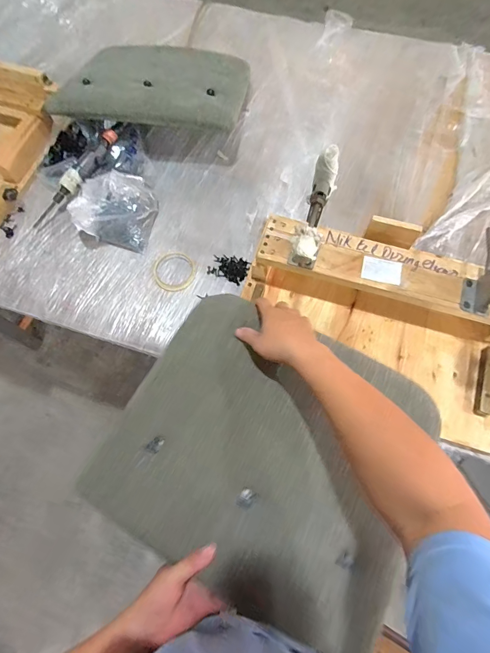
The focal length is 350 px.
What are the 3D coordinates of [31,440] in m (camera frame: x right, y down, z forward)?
(-0.887, 0.474, 1.471)

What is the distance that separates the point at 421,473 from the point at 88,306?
697 mm

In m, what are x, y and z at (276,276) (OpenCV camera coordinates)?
(0.068, -0.108, 0.774)

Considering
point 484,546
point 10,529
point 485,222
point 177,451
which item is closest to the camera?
point 484,546

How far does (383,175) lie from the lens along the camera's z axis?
2.889 ft

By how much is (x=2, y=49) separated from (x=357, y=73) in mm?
1096

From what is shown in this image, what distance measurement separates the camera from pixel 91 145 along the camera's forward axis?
0.839 metres

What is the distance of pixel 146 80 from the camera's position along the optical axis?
0.836m

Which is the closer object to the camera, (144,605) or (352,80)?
(144,605)

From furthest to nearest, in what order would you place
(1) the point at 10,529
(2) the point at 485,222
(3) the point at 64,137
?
1. (1) the point at 10,529
2. (3) the point at 64,137
3. (2) the point at 485,222

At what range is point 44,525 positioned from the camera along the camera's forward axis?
1274mm

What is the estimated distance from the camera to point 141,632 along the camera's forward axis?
408 millimetres

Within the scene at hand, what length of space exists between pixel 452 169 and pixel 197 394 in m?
0.876

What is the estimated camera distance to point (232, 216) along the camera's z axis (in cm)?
85.6

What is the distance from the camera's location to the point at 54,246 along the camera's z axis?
83.1 cm

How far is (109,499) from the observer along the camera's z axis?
0.486 m

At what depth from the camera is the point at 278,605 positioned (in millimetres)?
440

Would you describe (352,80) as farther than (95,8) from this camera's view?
No

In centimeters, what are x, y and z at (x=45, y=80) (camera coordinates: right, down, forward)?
(-52.1, -64.4, 92.7)

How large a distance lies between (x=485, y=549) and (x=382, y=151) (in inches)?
35.70

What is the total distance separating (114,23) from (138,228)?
2.770 ft

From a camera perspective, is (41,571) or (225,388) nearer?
(225,388)

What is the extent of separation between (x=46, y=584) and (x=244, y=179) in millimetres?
1429
